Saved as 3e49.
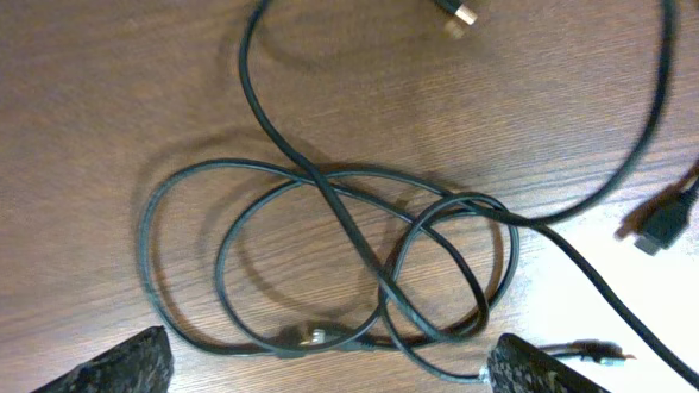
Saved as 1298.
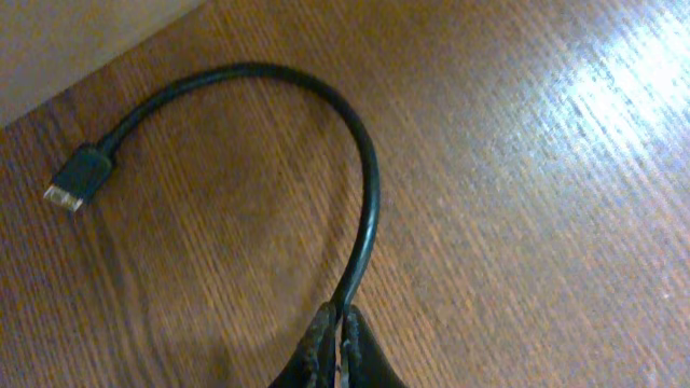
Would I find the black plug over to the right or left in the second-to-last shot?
right
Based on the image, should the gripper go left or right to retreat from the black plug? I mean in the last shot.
right
